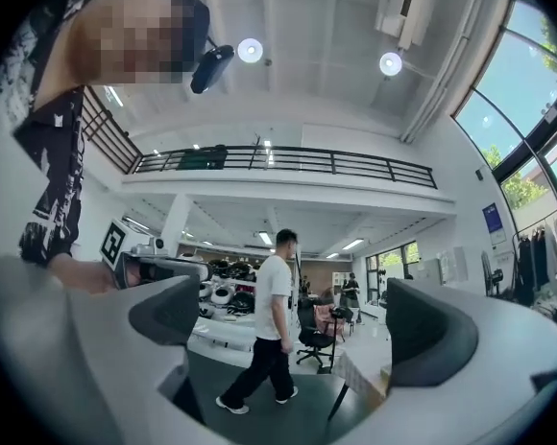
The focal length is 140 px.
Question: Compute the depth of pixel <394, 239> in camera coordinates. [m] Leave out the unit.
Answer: 4.39

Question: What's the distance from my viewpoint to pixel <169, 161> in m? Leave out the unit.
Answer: 3.48

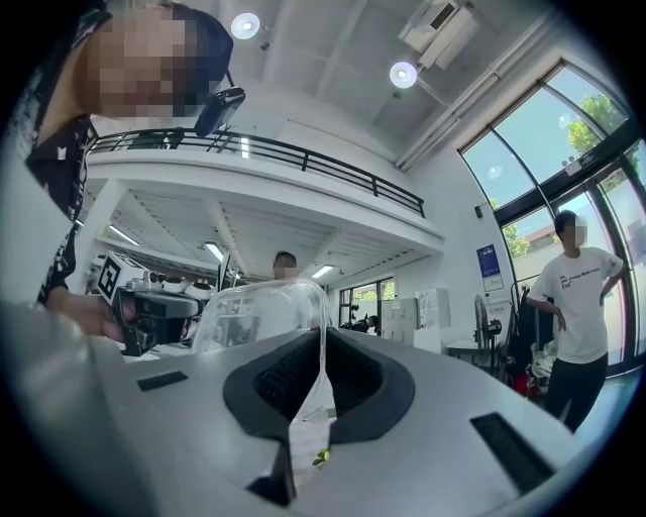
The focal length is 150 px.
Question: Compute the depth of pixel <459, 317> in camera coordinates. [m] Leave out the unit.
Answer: 2.14

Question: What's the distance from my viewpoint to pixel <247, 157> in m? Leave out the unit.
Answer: 2.16

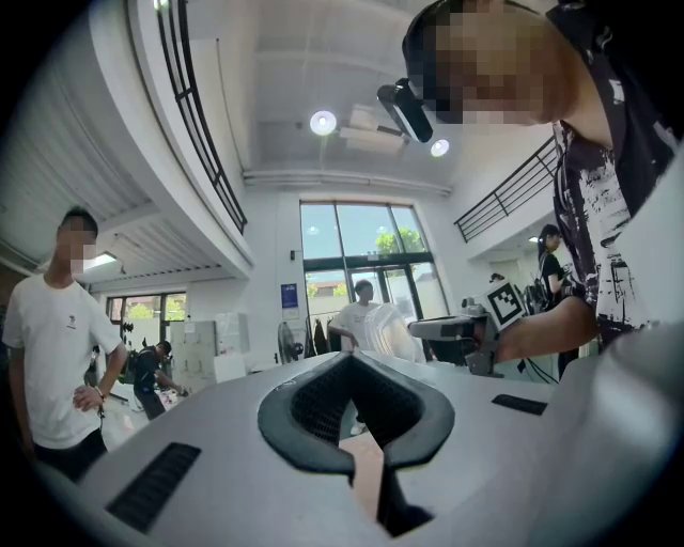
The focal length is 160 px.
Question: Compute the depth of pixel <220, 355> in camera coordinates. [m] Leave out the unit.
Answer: 2.18

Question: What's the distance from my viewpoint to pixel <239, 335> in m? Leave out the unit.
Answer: 2.45

